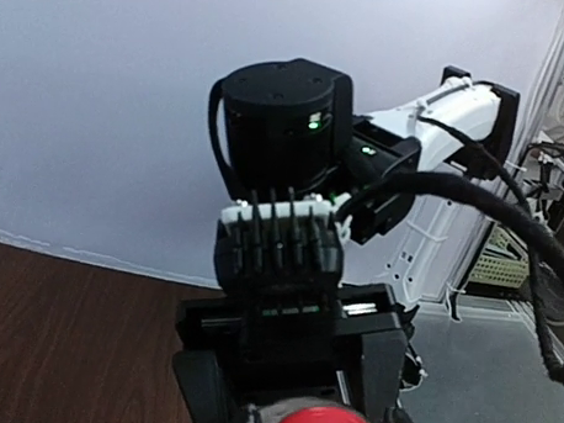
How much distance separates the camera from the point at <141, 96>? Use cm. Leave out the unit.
61.1
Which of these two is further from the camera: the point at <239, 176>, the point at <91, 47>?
point at <91, 47>
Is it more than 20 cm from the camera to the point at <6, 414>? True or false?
true
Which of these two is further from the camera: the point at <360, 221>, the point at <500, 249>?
point at <500, 249>
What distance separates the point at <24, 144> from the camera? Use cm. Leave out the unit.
62.6
